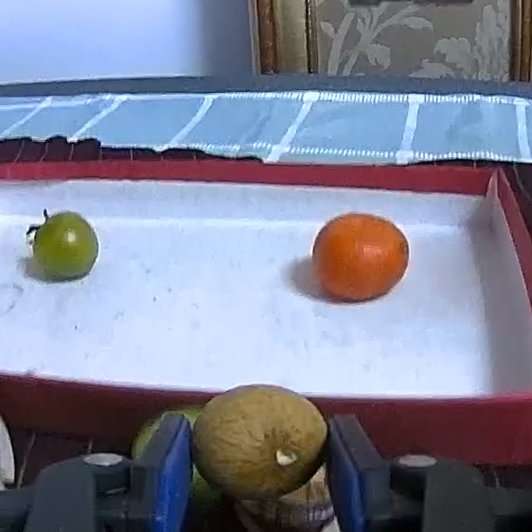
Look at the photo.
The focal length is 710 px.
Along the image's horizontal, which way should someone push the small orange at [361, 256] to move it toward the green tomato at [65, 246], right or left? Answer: left
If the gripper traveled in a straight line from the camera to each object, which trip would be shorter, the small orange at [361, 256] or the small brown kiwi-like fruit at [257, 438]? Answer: the small brown kiwi-like fruit
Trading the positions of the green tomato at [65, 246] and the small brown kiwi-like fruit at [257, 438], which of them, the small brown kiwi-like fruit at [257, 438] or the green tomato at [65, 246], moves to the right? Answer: the green tomato
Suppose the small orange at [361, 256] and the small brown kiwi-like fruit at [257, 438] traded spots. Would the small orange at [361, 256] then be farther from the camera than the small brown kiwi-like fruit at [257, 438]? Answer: no
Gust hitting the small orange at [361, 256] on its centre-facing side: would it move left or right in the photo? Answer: right
